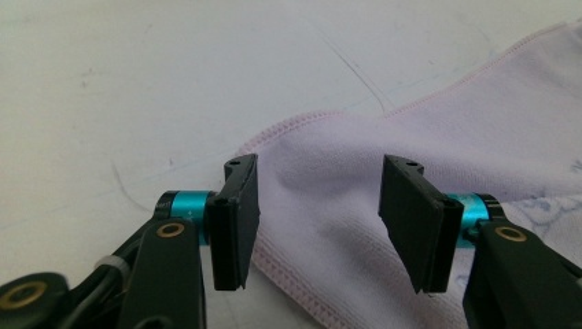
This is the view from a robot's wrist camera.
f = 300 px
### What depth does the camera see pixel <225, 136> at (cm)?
14.8

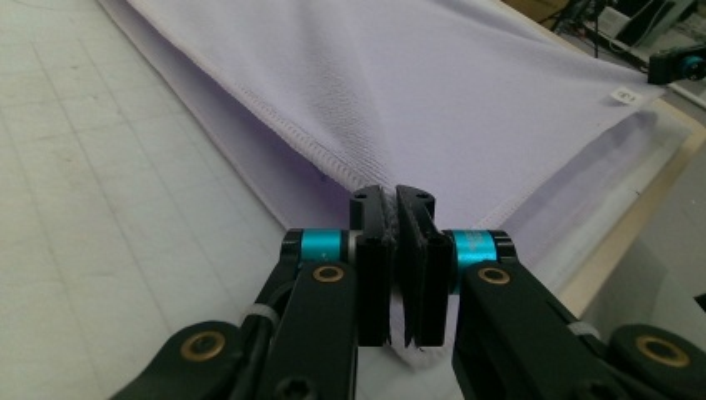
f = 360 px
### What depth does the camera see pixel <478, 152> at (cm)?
22.0

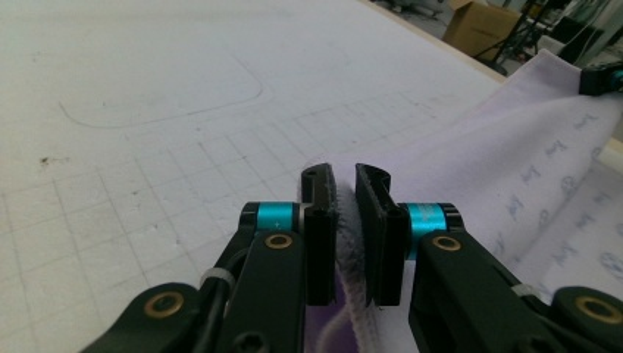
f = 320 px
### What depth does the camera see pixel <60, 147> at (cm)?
17.9

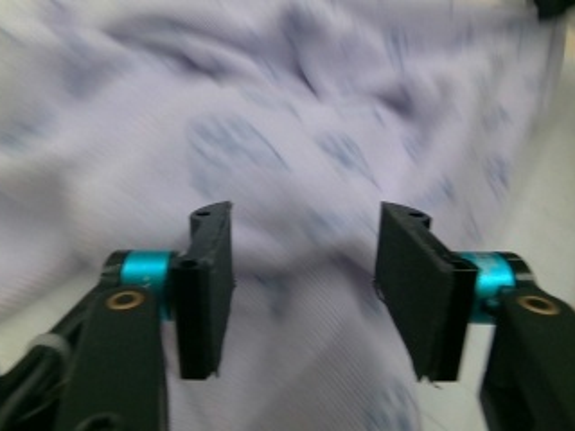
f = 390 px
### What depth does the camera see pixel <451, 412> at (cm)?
14.8

